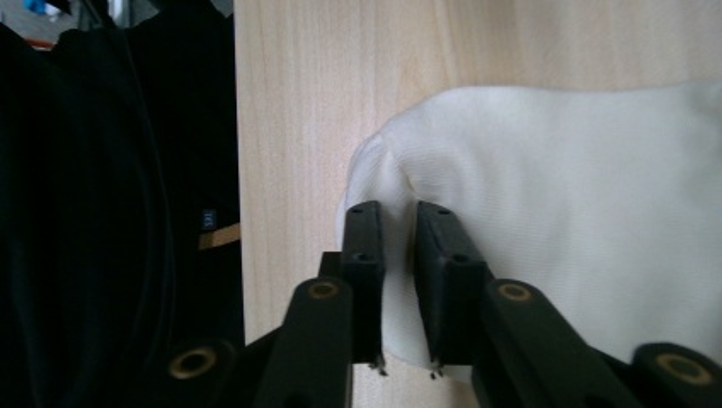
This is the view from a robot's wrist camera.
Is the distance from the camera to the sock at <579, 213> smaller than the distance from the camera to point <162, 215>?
Yes.
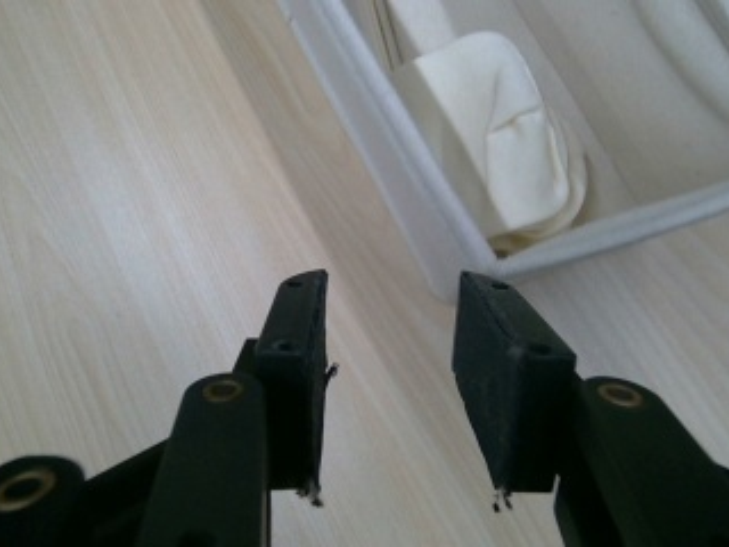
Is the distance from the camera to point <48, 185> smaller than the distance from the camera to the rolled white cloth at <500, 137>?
No.
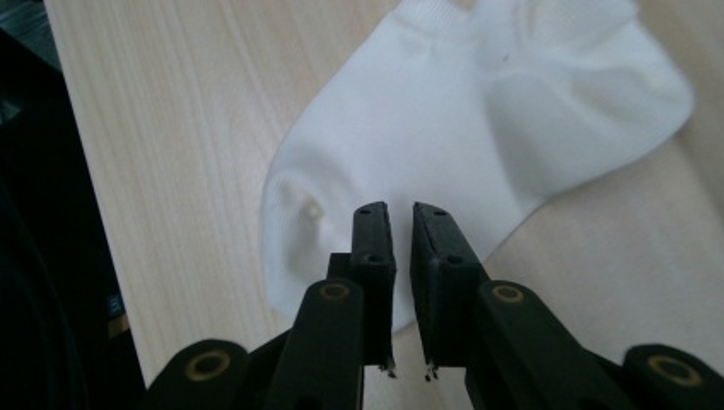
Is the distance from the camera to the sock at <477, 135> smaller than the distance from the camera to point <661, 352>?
No.
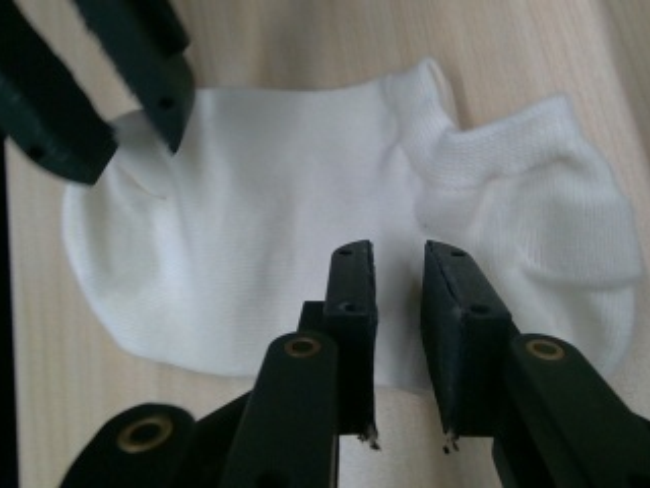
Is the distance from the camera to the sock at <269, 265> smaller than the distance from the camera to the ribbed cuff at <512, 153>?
No.
